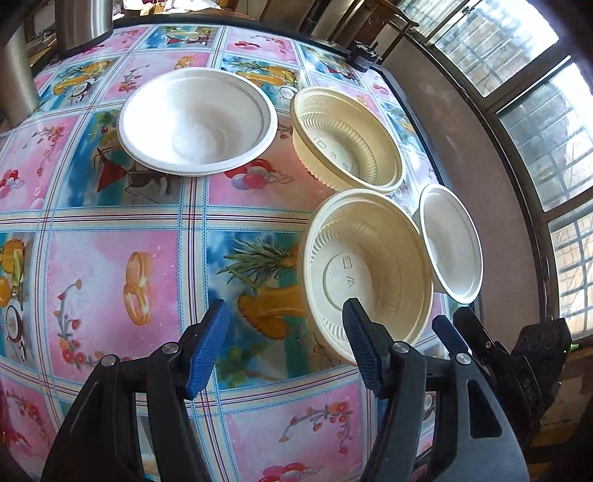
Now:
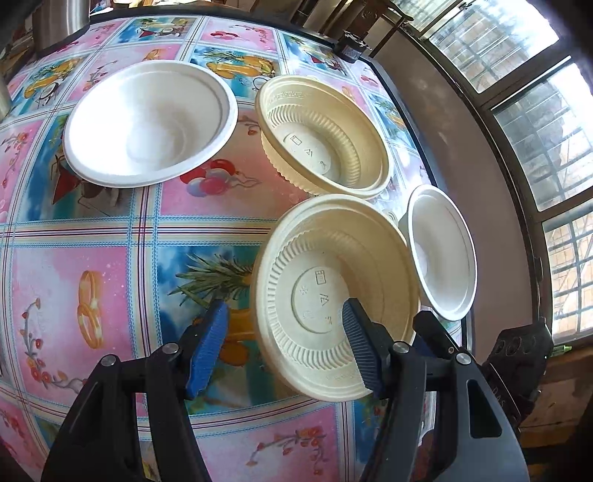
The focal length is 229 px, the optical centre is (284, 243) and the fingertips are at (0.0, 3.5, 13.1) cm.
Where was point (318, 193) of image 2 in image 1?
[343, 190]
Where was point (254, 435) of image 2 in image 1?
[288, 409]
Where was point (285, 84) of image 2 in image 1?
[312, 94]
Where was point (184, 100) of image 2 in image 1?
[226, 105]
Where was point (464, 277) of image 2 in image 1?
[472, 266]
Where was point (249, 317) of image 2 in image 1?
[288, 294]
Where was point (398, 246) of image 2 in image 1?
[413, 236]
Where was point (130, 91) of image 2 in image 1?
[174, 94]
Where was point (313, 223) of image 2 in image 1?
[341, 214]
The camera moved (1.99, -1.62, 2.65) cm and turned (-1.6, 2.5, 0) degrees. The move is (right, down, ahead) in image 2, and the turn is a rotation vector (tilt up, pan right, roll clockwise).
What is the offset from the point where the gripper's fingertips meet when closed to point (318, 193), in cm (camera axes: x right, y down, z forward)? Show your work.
Same point in image 1: (343, 190)
Lens distortion: too large to triangulate
Depth by eye ≈ 18.8 cm
Right of the camera = (x - centre x) · depth / focal length = (318 - 284) · 18.8 / 229 = 2.8 cm
Down from the camera = (y - centre y) · depth / focal length = (193 - 243) · 18.8 / 229 = -4.1 cm
Offset = (right, down, depth) - fingertips = (2.8, -4.1, 18.8) - (0.0, 3.5, 13.1) = (2.8, -7.6, 5.7) cm
Is that point where the fingertips would close? no
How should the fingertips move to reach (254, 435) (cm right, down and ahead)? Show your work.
Same point in image 1: (288, 409)
Lens distortion: too large to triangulate
Depth by eye ≈ 12.8 cm
Right of the camera ≈ -2.3 cm
Down from the camera ≈ 14.7 cm
Offset = (right, down, depth) - fingertips = (-2.3, 14.7, 12.8) - (0.0, 3.5, 13.1) = (-2.3, 11.2, -0.3) cm
Is that point where the fingertips would close? no
